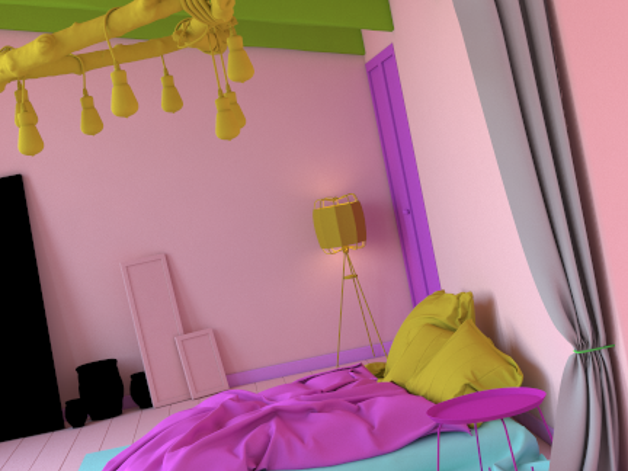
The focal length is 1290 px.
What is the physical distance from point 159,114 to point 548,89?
20.6 ft

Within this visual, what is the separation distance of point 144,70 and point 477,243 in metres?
4.29

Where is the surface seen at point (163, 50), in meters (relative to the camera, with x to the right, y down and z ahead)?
(-0.69, -0.85, 5.85)

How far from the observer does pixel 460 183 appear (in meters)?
8.30

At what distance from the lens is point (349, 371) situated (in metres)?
8.44

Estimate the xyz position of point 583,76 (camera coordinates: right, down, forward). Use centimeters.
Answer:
(114, -68, 547)

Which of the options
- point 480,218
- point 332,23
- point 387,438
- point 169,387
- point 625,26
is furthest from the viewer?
point 169,387

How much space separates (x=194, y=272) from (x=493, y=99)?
616 cm

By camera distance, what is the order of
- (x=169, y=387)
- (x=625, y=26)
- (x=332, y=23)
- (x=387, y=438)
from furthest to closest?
(x=169, y=387) → (x=332, y=23) → (x=387, y=438) → (x=625, y=26)

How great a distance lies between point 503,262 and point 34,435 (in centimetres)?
509

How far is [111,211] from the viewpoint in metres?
11.3

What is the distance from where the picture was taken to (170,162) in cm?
1132

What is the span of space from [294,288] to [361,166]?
48.6 inches

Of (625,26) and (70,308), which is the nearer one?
(625,26)

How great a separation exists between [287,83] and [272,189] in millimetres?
950

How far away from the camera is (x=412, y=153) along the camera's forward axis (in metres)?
9.87

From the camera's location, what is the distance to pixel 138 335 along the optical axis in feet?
36.4

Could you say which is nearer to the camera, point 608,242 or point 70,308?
point 608,242

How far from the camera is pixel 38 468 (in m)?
9.39

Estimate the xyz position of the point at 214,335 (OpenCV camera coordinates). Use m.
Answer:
(-0.88, 0.88, 11.41)

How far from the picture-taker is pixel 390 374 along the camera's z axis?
7864 mm

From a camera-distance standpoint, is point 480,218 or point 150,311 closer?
point 480,218

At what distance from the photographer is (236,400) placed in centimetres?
785
